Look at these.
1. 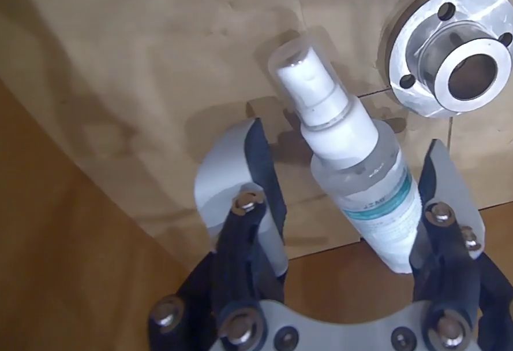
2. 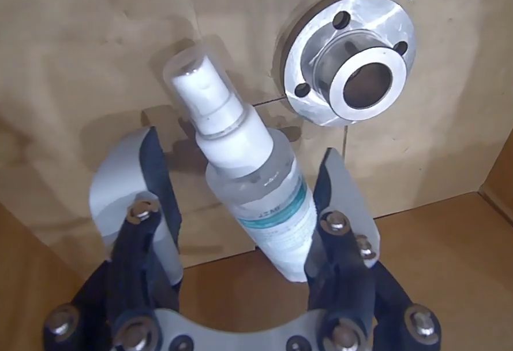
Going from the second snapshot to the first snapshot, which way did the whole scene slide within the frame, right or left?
Right.
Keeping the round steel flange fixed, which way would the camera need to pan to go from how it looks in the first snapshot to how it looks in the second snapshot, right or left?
Right.
